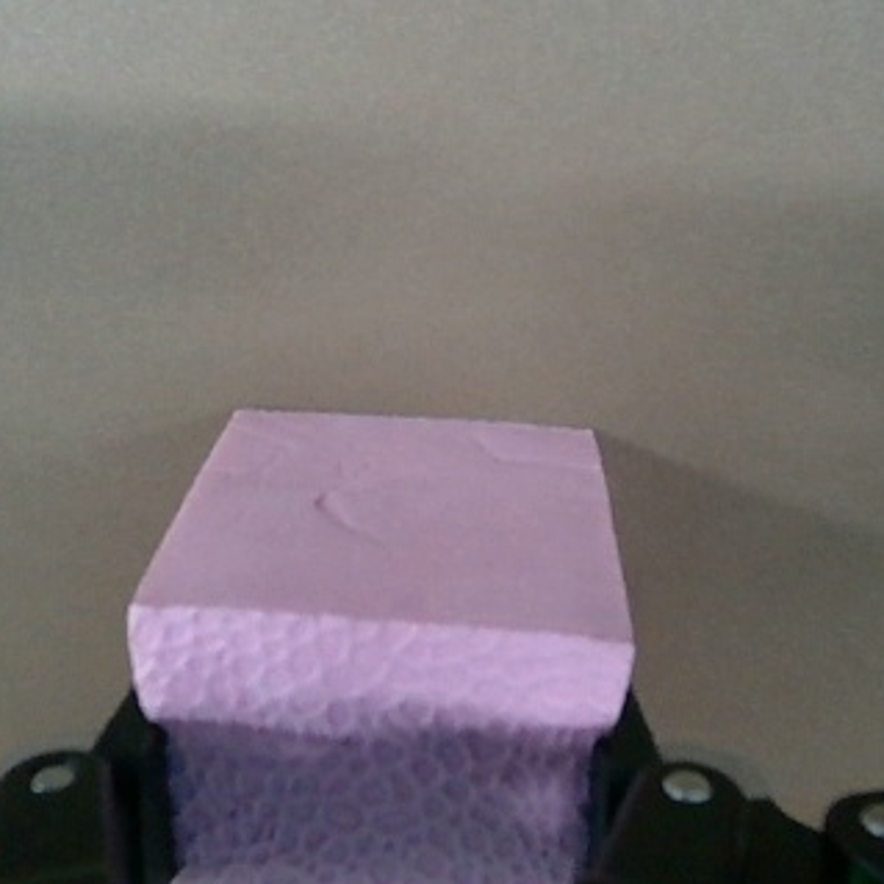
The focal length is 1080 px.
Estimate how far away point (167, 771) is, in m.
0.130
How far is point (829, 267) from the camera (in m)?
0.168
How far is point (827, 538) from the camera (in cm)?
18.0
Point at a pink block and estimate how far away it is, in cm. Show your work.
Location: (383, 641)
Edge pixels: (137, 688), (624, 688)
Size in pixels = 624 - 137 = 487 px
Physical size ~ 5.7 cm
Depth = focal length * physical size / size in pixels = 1080 * 5.7 / 487 = 12.6 cm
